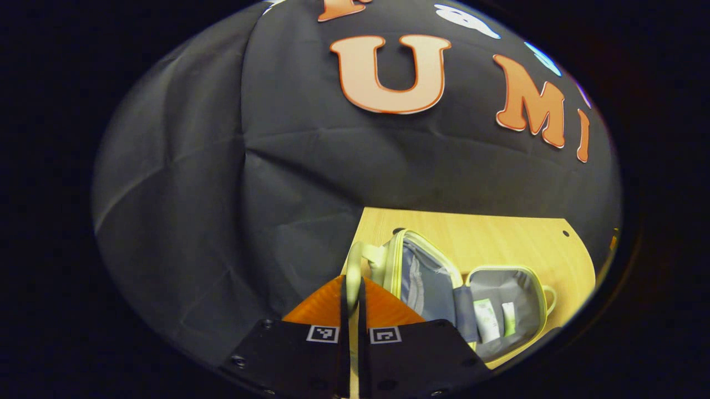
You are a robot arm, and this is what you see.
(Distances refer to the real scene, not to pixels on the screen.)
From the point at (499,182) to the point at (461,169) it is 17.4 centimetres.
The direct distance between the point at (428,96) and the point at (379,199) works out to 46.7 centimetres.
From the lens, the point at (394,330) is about 6.3 centimetres away.
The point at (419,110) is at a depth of 42.7 centimetres.
